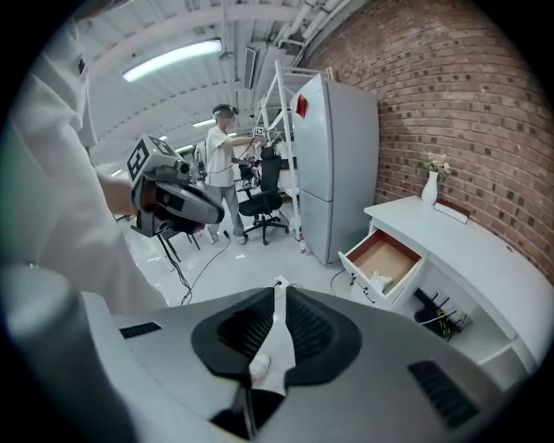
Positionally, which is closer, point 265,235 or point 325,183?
point 325,183

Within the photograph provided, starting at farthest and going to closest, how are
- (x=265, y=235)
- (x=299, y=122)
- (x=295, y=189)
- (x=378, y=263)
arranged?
(x=265, y=235)
(x=295, y=189)
(x=299, y=122)
(x=378, y=263)

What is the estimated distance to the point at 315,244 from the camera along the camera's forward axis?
1393mm

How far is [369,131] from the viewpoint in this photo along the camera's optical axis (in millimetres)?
827

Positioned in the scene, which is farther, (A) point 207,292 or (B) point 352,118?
(A) point 207,292

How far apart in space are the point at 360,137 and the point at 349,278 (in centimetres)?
126.8

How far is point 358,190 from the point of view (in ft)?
3.389

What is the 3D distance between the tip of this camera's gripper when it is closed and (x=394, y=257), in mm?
856

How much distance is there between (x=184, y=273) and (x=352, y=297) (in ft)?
6.251

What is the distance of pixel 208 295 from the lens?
3.696 feet

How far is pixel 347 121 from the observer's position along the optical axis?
74.5 centimetres

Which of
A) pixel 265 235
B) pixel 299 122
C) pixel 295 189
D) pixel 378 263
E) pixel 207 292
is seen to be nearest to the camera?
pixel 378 263

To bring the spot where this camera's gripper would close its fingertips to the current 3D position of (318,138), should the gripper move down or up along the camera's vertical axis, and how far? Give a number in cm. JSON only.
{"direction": "up", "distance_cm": 64.2}

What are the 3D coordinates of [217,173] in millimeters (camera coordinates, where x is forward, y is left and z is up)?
(1511, 762, 587)

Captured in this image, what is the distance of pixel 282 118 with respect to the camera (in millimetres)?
1301

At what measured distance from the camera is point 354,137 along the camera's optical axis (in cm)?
81.2

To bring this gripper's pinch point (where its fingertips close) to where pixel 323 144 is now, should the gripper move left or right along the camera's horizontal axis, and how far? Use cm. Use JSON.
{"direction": "right", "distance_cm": 32.1}

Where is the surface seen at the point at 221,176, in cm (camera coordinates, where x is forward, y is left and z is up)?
(153.9, 72.5, 55.9)

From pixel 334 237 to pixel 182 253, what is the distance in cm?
219.9

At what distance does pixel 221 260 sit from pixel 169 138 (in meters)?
5.906

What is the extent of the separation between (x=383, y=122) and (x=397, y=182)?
1.849ft

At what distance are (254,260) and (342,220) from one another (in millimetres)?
1096

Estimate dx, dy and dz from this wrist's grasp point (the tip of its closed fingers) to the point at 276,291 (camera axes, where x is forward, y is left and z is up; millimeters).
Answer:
(1026, 10, -610)

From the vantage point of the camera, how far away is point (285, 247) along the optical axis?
1.715 m

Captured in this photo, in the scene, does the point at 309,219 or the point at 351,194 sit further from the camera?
the point at 309,219

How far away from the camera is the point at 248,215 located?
1668 millimetres

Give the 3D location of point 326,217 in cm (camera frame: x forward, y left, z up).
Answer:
(105.4, -40.4, 2.1)
